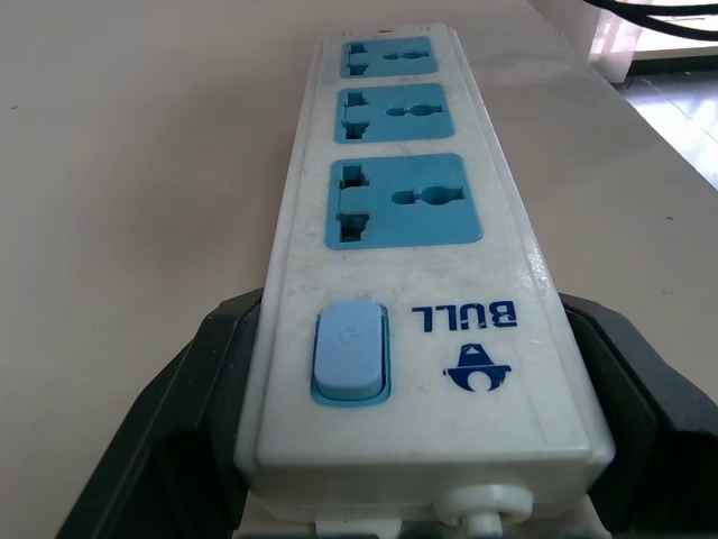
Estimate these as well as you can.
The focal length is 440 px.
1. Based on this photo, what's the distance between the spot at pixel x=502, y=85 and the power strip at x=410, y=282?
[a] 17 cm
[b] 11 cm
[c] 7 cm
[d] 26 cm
a
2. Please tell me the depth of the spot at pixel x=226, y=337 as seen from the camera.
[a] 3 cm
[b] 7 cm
b
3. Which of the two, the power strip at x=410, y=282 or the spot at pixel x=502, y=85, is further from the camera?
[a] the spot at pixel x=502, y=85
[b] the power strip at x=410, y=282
a
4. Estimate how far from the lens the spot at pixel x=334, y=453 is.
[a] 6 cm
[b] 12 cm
a
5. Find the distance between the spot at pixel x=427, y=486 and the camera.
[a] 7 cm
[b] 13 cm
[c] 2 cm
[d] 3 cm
a
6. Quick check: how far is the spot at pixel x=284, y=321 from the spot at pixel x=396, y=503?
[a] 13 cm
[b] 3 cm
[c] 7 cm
b
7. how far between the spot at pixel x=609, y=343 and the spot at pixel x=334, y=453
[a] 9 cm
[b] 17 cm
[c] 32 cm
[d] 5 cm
d
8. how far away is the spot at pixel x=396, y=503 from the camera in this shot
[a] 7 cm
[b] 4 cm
a
